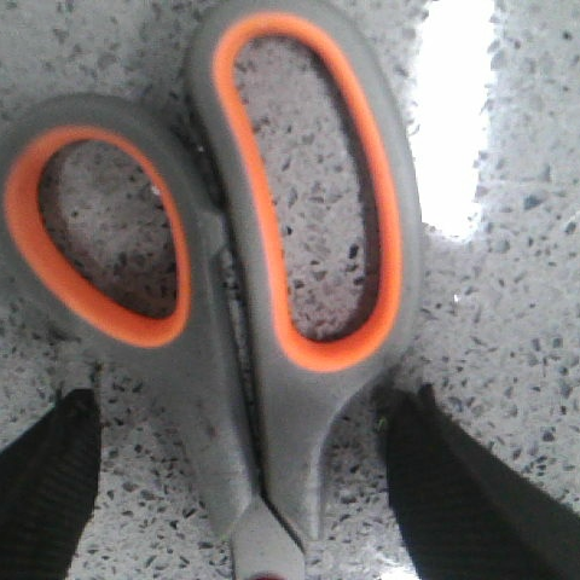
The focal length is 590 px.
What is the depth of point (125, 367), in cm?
12.7
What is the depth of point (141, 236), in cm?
12.0
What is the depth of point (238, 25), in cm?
10.1
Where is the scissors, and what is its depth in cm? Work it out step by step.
Position in the image: (261, 486)
Edges: (130, 371), (411, 163)
Apparent size = sqrt((411 - 130)**2 + (371 - 163)**2) = 350 px
Physical size ~ 6.6 cm
Distance = focal length * physical size / apparent size = 590 * 6.6 / 350 = 11.1 cm
